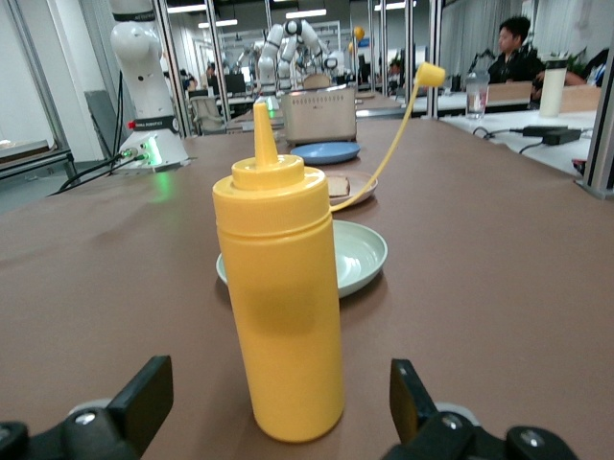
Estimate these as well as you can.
how far left or right do the fingers have to go to be in line with the yellow squeeze bottle at (284, 307)
2 mm to the left
In this camera frame, is the yellow squeeze bottle at (284, 307) above or below where the gripper is pointing, i.e. should it move up or down?
up
What forward distance along the gripper's pointing direction separates the fingertips from the yellow squeeze bottle at (284, 307)?
31 mm
